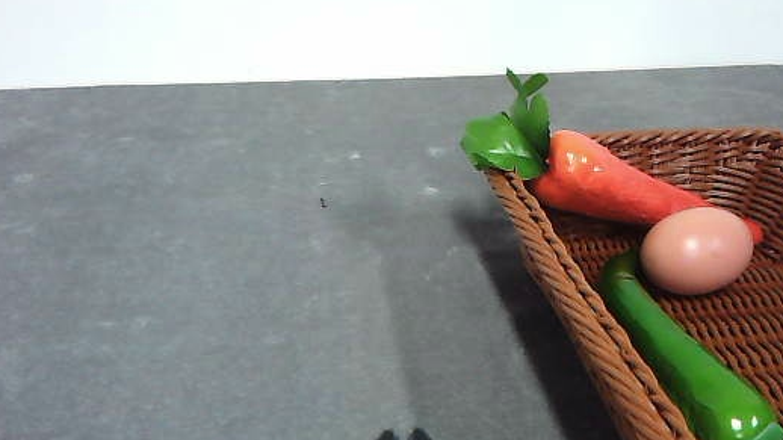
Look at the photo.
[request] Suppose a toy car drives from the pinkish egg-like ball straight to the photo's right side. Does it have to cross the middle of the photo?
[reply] No.
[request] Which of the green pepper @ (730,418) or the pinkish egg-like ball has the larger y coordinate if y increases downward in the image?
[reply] The green pepper.
